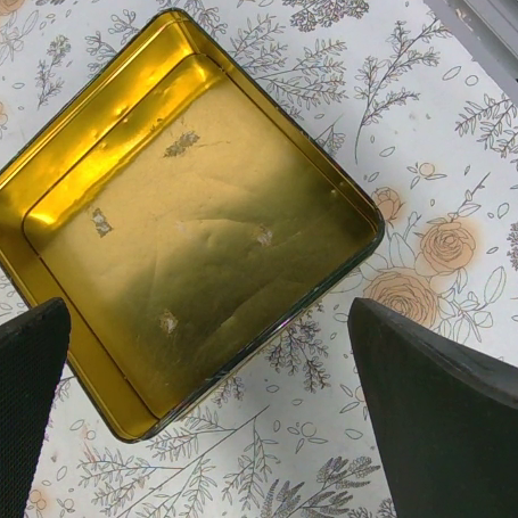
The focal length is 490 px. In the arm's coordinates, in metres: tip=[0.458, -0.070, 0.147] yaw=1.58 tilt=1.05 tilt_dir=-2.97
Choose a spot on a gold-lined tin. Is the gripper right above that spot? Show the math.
Gold-lined tin: at (173, 213)
Spot straight below the gripper: (277, 317)
Offset right in the image ≈ -0.062 m
Offset up in the image ≈ 0.065 m
Image right, in the arm's axes = (cos(yaw), sin(yaw)) = (cos(1.58), sin(1.58)) = (-0.009, 1.000)
Image up, in the arm's axes = (-sin(yaw), cos(yaw)) = (-1.000, -0.009)
Move = offset right · image right + offset up · image up = -0.062 · (-0.009, 1.000) + 0.065 · (-1.000, -0.009) = (-0.064, -0.063) m
New position = tip + move = (0.458, -0.070) + (-0.064, -0.063) = (0.394, -0.133) m
Length of the move = √((-0.064)² + (-0.063)²) = 0.090 m
Lined up (within 0.02 m)? 0.090 ≥ 0.02, so no
